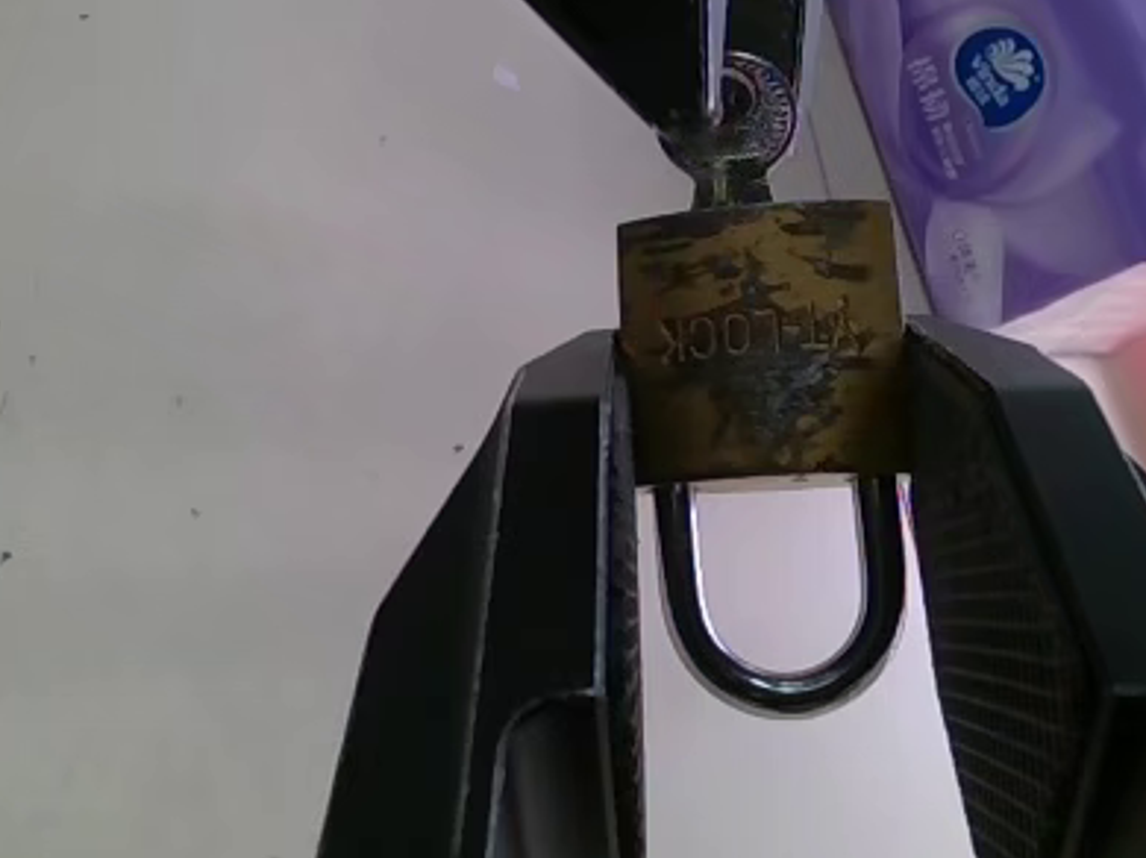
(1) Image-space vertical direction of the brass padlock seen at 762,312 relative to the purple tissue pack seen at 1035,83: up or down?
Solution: down
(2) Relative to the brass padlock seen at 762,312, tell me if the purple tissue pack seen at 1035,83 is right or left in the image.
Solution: right
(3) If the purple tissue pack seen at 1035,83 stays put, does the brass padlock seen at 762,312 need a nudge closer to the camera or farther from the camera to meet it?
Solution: farther
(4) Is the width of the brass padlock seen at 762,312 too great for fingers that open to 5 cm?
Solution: no
